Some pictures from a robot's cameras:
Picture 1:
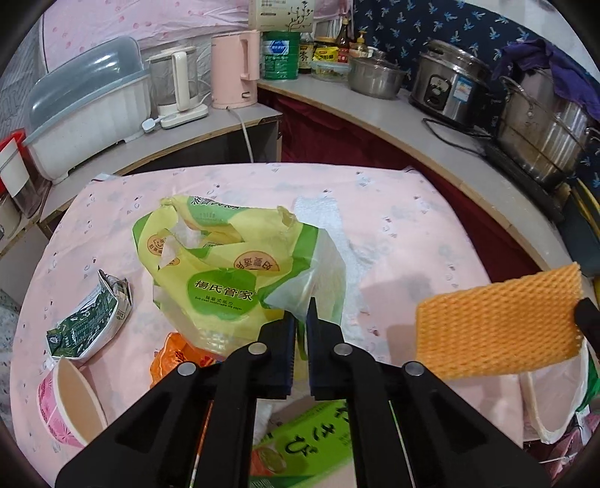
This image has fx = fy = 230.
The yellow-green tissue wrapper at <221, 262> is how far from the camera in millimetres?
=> Around 113 millimeters
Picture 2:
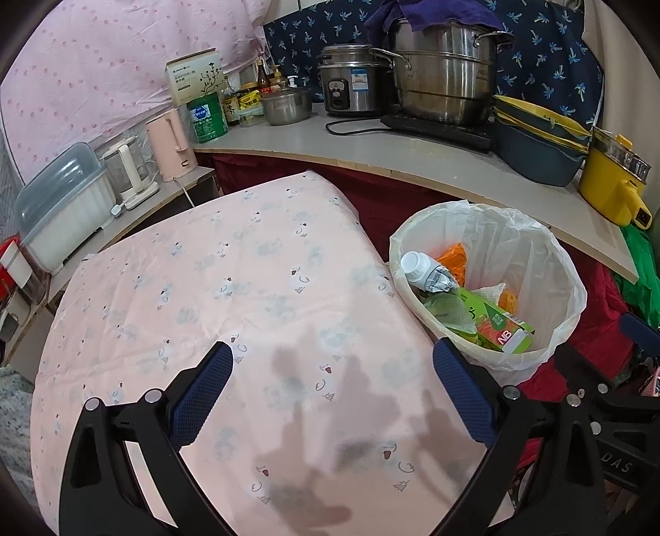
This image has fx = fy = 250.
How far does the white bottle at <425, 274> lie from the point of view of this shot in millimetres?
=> Around 263 millimeters
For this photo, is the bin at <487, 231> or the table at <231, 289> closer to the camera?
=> The table
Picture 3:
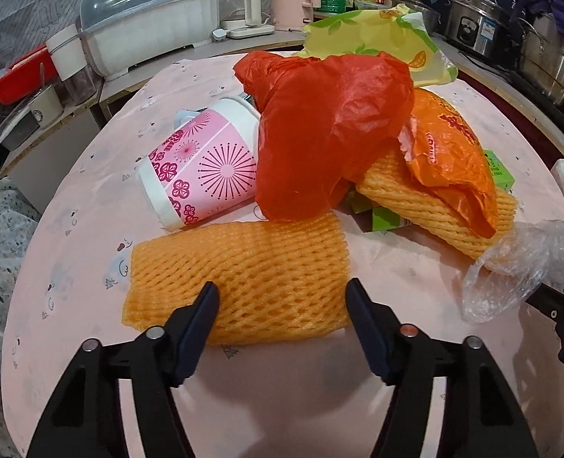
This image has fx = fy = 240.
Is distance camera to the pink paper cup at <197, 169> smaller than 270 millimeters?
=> Yes
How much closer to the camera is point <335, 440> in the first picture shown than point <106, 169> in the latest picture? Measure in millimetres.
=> 90 millimeters
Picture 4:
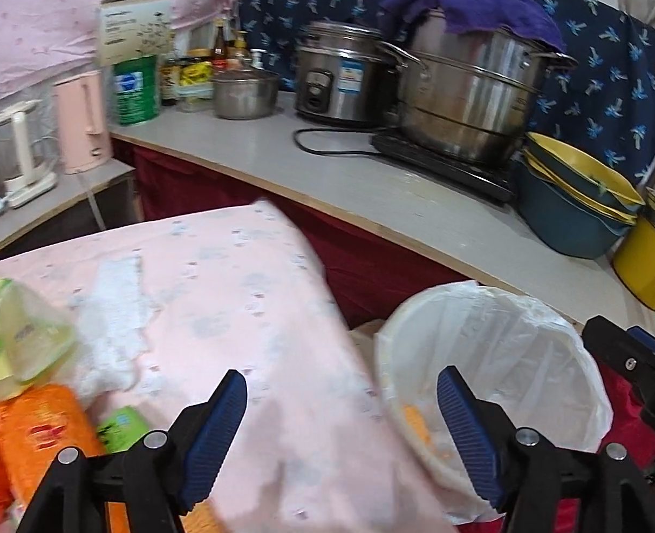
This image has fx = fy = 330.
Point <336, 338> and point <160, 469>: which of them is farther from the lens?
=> Point <336, 338>
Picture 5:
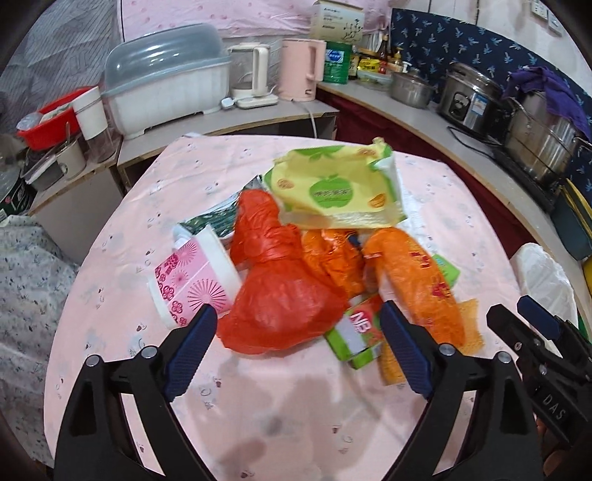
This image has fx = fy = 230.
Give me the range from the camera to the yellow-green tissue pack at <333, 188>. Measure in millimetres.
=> Around 237 millimeters
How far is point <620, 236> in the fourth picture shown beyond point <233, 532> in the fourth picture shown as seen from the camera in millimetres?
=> Around 213 millimeters
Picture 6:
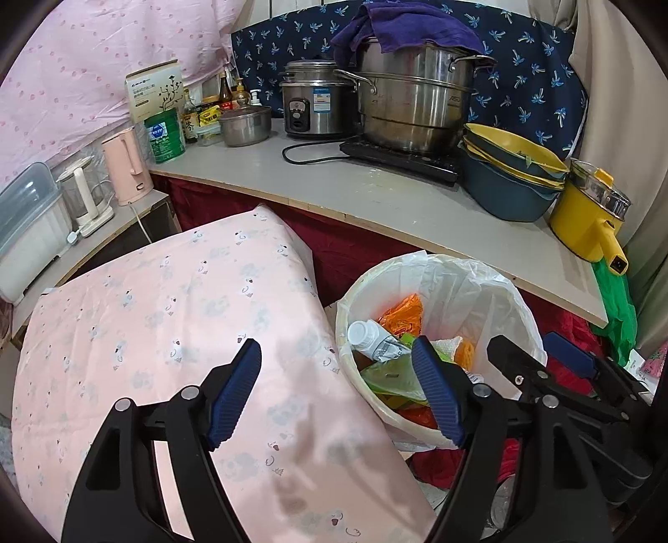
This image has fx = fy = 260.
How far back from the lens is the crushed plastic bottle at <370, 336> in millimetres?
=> Around 261 millimeters
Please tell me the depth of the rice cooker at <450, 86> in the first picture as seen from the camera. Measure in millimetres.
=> Around 431 millimeters
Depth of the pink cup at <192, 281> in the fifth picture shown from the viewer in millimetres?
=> Around 181 millimeters
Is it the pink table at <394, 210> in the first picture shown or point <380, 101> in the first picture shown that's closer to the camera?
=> The pink table at <394, 210> in the first picture shown
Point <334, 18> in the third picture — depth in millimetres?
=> Around 149 millimeters
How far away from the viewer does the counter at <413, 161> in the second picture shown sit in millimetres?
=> Around 422 millimeters
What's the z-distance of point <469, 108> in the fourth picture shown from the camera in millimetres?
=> Around 472 millimeters
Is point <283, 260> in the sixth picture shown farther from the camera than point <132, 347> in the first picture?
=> Yes
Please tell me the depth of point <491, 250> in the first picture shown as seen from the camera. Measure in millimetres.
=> Around 342 millimeters
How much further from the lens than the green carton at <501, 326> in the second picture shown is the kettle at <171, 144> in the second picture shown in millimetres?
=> Around 387 millimeters
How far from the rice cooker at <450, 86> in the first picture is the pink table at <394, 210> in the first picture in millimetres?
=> Around 515 millimeters
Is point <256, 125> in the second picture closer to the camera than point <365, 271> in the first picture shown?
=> No
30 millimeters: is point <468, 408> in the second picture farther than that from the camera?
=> Yes
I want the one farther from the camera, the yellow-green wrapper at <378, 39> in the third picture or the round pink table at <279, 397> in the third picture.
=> The yellow-green wrapper
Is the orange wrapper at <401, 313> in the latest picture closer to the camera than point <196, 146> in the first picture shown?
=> Yes
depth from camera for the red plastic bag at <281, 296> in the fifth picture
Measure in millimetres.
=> Around 157 millimeters
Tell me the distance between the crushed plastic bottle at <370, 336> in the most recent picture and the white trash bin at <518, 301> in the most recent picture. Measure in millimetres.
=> Around 198 millimeters
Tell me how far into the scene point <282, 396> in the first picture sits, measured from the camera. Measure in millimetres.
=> Around 62 millimeters
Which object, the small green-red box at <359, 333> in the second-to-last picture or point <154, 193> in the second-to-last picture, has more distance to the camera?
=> Point <154, 193> in the second-to-last picture
